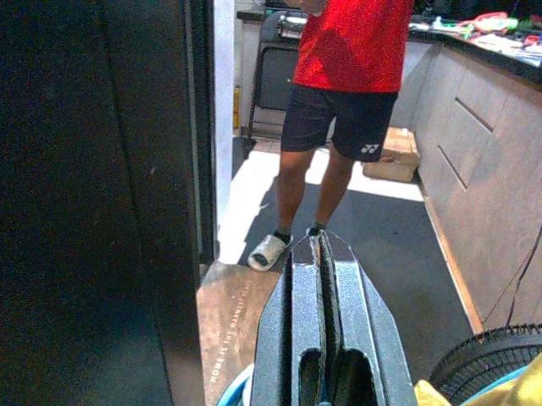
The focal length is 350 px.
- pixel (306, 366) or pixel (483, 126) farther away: Pixel (483, 126).
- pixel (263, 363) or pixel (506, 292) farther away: Pixel (506, 292).
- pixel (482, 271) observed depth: 113.7 cm.
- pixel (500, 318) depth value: 100.7 cm.
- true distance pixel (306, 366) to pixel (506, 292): 116.0 cm.
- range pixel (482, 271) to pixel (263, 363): 128.8 cm.
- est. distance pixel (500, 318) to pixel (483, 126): 69.1 cm.
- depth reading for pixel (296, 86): 105.6 cm.
